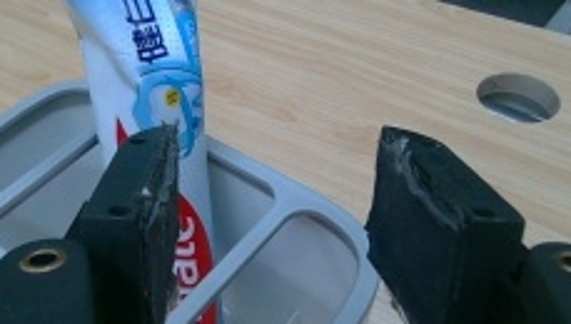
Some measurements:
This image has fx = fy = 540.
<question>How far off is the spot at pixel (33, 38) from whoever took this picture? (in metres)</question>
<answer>0.432 m</answer>
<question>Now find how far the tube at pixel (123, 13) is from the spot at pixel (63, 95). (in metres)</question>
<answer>0.075 m</answer>
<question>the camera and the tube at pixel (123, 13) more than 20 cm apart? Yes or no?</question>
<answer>No</answer>
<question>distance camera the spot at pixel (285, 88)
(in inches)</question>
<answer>14.9 in</answer>
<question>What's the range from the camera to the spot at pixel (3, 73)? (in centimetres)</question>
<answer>40.1 cm</answer>
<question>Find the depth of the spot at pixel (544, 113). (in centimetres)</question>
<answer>36.9 cm</answer>
